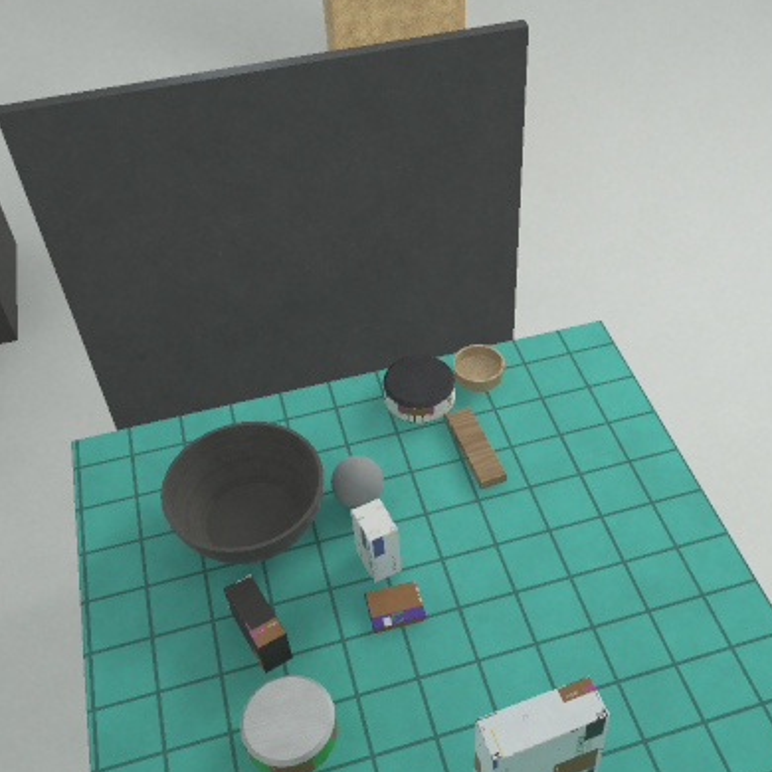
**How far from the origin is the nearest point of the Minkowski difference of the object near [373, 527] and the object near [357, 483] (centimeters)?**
3.5 cm

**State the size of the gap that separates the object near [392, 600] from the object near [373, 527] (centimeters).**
1.3 cm

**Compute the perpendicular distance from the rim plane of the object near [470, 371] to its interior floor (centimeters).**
1.5 cm

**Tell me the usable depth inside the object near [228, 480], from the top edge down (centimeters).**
6.5 cm

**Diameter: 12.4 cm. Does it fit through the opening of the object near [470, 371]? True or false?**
False

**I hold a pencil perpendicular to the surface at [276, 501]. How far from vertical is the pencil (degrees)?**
0°

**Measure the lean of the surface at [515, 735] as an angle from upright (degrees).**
90°

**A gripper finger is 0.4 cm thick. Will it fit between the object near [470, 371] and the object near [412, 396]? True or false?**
True

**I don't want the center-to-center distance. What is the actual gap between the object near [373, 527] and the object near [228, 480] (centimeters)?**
3.7 cm

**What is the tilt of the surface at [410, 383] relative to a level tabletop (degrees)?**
0°

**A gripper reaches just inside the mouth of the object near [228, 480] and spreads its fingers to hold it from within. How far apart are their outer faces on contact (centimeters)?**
15.7 cm

